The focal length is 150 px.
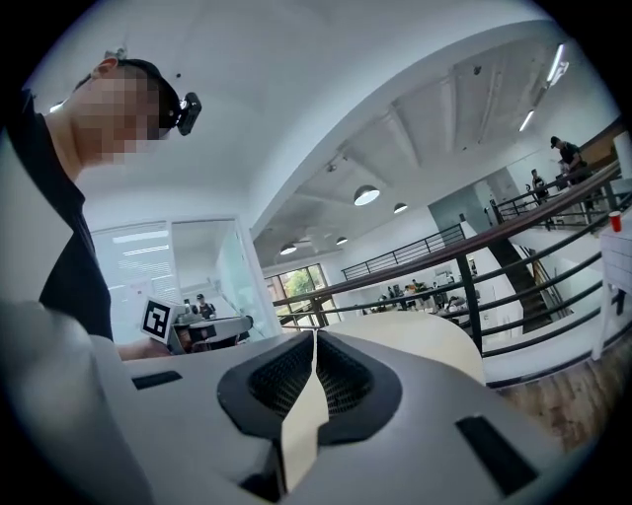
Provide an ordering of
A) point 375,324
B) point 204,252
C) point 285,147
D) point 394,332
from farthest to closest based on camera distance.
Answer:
1. point 204,252
2. point 285,147
3. point 375,324
4. point 394,332

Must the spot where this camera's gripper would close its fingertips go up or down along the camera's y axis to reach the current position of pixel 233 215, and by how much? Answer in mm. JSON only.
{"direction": "up", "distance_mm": 665}

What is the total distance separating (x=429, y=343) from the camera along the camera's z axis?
41.3 centimetres

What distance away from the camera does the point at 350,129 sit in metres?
1.026

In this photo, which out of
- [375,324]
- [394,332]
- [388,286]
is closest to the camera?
[394,332]

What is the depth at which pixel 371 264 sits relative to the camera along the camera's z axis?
282.83 inches

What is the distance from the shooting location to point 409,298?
2.980 feet

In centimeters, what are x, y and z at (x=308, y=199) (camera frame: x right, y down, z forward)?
(-21.8, -175.0, 441.9)

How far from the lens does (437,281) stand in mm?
6211

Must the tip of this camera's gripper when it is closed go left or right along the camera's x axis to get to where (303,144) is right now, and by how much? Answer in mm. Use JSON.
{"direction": "left", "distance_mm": 109}

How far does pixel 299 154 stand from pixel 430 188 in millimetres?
6075

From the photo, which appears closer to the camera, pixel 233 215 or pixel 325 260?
pixel 233 215

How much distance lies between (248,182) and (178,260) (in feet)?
5.213

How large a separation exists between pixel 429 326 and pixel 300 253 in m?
5.793

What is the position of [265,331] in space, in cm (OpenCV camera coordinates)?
(-71.4, 106.9, 192.1)

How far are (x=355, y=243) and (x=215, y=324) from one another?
7.794 metres

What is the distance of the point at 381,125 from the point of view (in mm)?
2588

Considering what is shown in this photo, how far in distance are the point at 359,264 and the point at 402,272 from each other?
6771 mm

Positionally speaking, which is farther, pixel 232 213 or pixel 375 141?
pixel 375 141

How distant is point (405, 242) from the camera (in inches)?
235.26

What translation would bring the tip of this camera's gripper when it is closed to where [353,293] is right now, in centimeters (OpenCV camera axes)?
(206.2, 198.9, 783.8)

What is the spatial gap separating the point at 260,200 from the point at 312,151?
1.057 m

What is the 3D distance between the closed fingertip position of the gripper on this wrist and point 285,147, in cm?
188.2

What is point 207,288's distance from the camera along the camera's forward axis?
1.653 m

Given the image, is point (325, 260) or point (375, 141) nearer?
point (375, 141)

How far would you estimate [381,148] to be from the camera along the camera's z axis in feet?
11.057

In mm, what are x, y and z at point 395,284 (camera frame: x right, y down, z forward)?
(4230, 1495, 7293)
